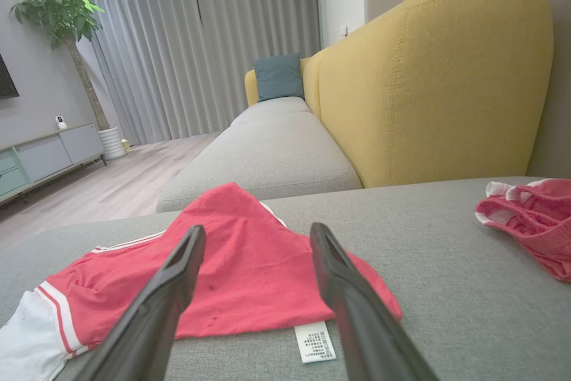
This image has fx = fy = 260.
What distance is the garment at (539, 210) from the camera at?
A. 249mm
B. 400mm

A

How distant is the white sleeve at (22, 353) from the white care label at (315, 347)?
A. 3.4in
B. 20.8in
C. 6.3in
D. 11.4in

D

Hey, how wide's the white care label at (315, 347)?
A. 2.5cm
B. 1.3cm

A

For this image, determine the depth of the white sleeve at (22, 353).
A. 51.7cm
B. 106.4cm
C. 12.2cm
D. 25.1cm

D

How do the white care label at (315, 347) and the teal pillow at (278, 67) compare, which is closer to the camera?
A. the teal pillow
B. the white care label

B

